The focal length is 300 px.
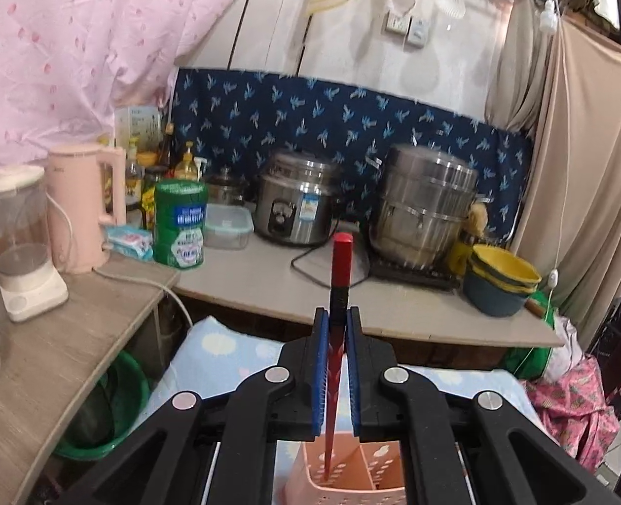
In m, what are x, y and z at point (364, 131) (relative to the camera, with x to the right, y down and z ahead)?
(0.186, -0.428, 1.001)

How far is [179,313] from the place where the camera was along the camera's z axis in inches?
30.77

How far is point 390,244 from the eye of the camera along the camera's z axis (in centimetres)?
81.7

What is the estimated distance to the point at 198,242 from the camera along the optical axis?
0.658 metres

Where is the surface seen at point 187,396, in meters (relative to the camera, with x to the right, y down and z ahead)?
(-0.032, 0.037, 0.067)

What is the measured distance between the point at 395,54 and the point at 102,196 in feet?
3.640

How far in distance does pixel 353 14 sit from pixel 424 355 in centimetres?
125.4

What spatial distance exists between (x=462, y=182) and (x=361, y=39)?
72.7 cm

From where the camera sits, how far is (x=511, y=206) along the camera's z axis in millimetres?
967

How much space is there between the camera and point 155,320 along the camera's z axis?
2.034 ft

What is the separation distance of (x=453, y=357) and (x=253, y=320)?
23.57 inches

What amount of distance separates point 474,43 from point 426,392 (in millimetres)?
1409

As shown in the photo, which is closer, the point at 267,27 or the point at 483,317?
the point at 483,317

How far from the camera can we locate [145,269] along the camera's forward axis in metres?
0.570

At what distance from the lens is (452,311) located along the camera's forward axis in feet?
2.402

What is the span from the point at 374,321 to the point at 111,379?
62.6cm

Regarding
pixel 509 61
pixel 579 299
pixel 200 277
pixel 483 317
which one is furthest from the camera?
pixel 579 299

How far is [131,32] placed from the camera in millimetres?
608

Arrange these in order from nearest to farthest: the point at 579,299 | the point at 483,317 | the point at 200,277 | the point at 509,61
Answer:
the point at 200,277 < the point at 483,317 < the point at 509,61 < the point at 579,299

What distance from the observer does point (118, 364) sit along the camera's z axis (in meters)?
0.585

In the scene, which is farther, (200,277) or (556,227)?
(556,227)

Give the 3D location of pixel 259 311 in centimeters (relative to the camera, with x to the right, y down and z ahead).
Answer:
(-10.6, 12.0, 61.1)

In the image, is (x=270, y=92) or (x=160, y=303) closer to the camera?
(x=160, y=303)
